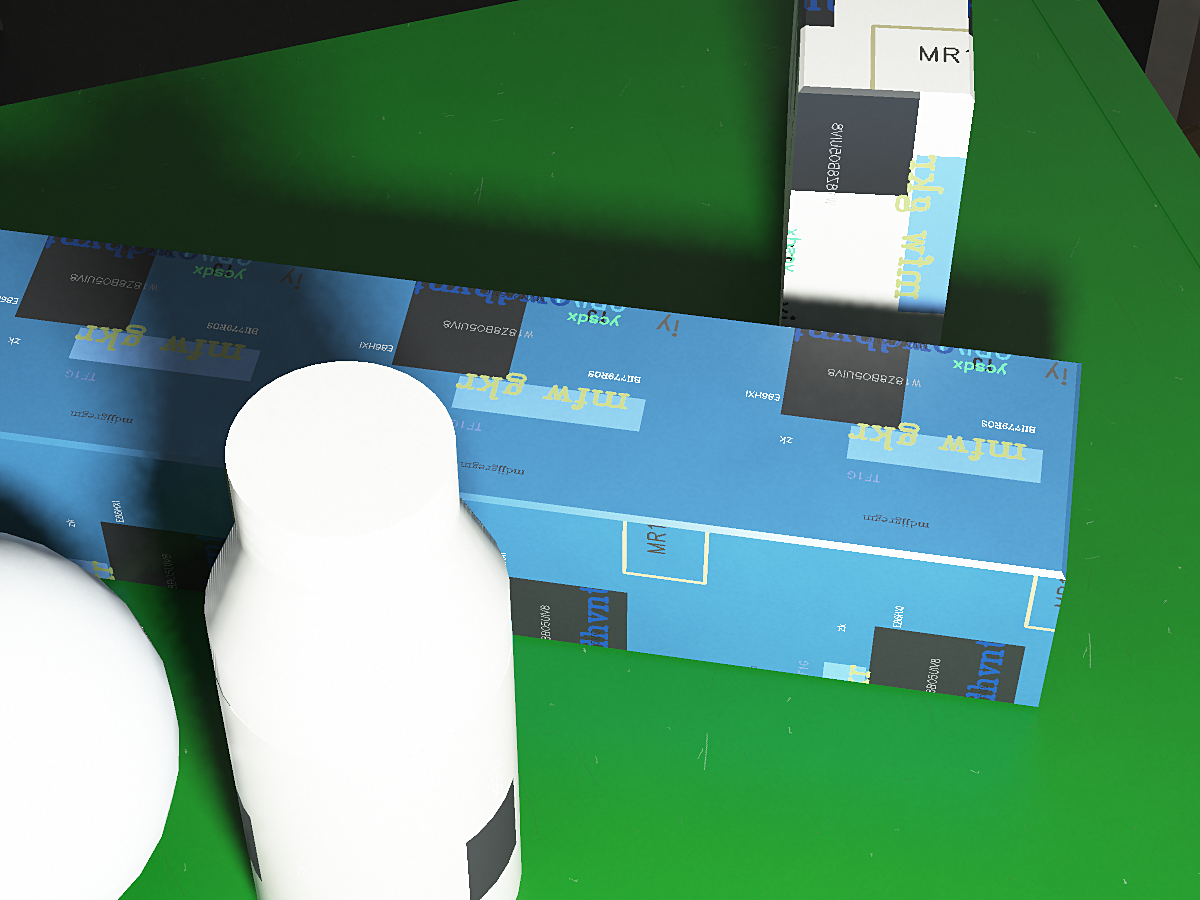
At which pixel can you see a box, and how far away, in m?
(875,164), 0.459 m

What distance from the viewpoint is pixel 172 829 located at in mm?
438

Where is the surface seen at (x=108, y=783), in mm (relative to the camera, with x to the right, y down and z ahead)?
(-70, 48, 388)

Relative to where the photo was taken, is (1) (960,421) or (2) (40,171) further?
(2) (40,171)

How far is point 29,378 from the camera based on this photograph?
0.45m

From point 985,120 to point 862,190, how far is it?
90 millimetres

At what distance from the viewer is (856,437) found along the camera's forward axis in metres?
0.44

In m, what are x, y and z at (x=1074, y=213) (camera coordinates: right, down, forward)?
(0.092, -0.046, 0.528)

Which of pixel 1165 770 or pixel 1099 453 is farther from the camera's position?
pixel 1099 453

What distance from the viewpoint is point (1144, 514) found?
1.575 feet

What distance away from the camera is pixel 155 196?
0.53 meters

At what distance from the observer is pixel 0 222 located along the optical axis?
52.7 centimetres

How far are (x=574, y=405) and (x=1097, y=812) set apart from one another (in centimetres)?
10.8

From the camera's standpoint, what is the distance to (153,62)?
2.67 metres

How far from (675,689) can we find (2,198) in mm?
174

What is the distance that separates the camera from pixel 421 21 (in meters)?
0.56

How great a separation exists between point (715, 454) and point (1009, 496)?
1.88 inches

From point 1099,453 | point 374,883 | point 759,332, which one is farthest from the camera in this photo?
point 1099,453
